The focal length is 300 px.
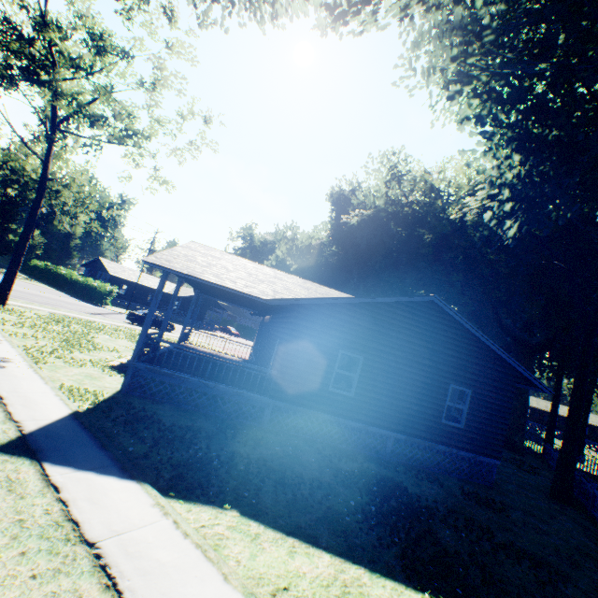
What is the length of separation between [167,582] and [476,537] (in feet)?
25.4

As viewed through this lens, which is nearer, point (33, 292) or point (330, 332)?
point (330, 332)

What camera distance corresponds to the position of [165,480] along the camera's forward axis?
601 centimetres

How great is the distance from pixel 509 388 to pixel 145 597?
47.4 ft

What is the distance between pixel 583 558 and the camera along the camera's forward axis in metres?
8.37

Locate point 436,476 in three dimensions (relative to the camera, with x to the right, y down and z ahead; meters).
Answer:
(5.28, 6.81, 11.45)

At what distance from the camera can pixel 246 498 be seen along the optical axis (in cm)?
625

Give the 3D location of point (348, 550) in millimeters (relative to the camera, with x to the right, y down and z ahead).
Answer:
(916, 4701, 5582)

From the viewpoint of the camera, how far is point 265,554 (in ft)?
16.0

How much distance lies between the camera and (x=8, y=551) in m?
3.53

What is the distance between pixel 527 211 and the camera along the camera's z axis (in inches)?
463

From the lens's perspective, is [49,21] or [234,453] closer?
[234,453]

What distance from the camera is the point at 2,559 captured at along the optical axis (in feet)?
11.2

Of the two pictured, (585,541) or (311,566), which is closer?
(311,566)

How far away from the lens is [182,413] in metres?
9.95

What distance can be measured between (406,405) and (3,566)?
11.6 m

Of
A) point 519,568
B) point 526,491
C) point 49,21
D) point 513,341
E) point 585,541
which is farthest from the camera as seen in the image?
point 513,341

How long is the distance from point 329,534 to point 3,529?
5121 millimetres

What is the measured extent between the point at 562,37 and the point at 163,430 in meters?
21.9

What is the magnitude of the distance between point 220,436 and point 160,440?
191 centimetres

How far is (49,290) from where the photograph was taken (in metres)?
38.8

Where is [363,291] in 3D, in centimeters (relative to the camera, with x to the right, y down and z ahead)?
(599, -74, 2798)

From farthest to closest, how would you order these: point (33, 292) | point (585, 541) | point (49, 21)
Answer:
point (33, 292), point (49, 21), point (585, 541)
